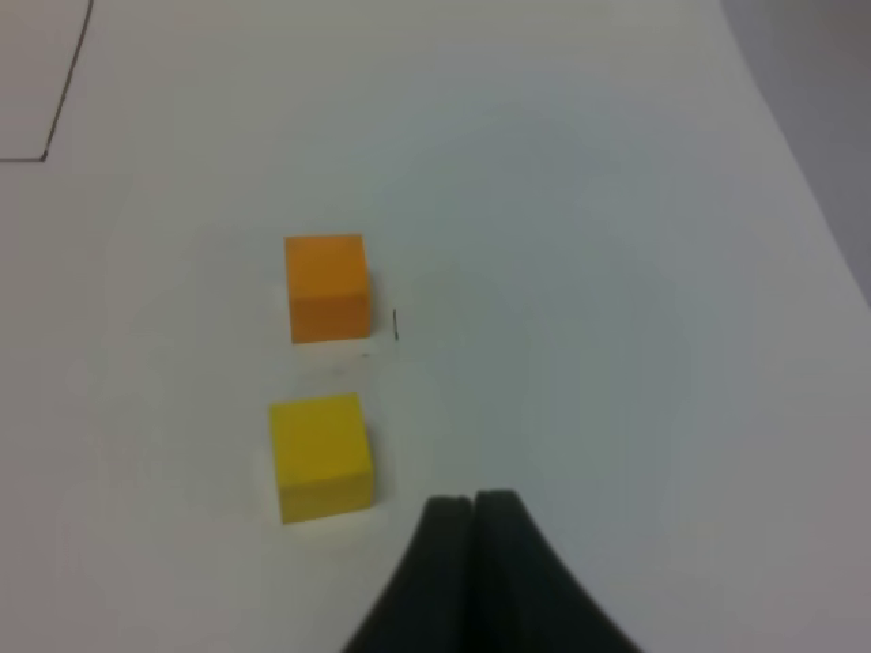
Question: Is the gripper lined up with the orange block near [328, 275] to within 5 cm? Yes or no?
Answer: no

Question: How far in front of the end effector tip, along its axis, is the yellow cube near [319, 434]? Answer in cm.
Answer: approximately 22 cm

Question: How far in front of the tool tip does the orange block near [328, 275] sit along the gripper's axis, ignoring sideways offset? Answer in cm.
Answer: approximately 30 cm

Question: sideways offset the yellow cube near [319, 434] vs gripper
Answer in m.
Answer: left 0.05 m

